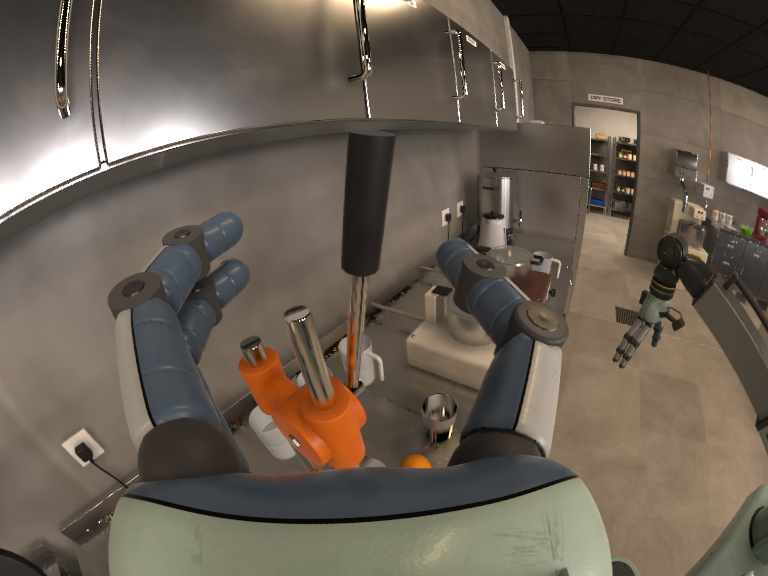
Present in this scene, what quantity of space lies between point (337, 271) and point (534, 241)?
1293 millimetres

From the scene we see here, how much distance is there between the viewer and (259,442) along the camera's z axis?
639 mm

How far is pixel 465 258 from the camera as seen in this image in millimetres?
113

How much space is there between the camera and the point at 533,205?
171.3 centimetres

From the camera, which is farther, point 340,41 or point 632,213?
point 632,213

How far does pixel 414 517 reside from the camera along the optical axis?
2.6 centimetres

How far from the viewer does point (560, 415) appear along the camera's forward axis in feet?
4.877

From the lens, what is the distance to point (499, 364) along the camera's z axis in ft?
0.239

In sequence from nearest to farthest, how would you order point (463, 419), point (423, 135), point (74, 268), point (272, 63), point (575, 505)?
point (575, 505)
point (272, 63)
point (74, 268)
point (463, 419)
point (423, 135)

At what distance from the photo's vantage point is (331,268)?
0.934m

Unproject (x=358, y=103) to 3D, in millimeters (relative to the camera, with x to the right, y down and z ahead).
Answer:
(-47, -338, 471)

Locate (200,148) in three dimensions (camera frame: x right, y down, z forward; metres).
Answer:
(-0.280, -0.213, 0.359)

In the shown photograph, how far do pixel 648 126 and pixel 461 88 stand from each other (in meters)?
3.845

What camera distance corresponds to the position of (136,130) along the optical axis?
0.212 metres

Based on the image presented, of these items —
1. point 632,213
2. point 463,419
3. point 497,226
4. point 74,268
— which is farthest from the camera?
point 632,213

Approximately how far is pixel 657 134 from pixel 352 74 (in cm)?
438.0

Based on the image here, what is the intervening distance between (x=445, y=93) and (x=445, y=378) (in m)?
0.813

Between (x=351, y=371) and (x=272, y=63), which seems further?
(x=272, y=63)

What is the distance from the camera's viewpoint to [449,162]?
4.731 ft

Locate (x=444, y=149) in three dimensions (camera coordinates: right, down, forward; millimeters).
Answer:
(307, -702, 1372)

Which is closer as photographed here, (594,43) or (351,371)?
(351,371)

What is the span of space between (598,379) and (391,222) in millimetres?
1814

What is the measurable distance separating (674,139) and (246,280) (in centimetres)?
475.5
